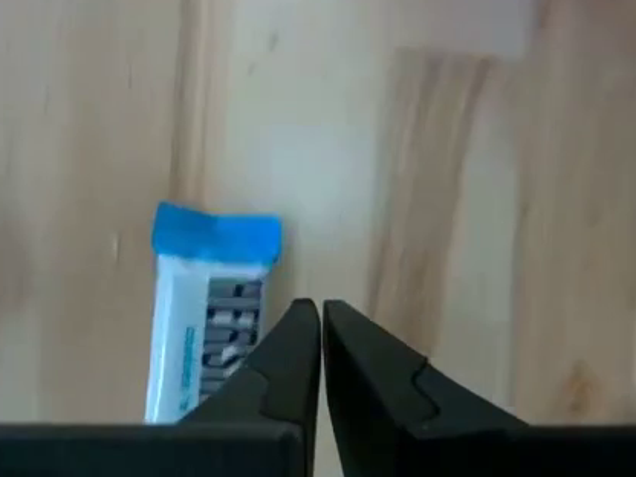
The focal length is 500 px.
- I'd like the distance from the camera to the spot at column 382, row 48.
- Depth: 141 mm.
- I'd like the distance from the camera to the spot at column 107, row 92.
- Depth: 126 mm.
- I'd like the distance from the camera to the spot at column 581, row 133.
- Depth: 153 mm.
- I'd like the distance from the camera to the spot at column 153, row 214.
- Depth: 129 mm.
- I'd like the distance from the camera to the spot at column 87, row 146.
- Depth: 126 mm.
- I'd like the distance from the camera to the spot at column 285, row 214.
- Depth: 136 mm.
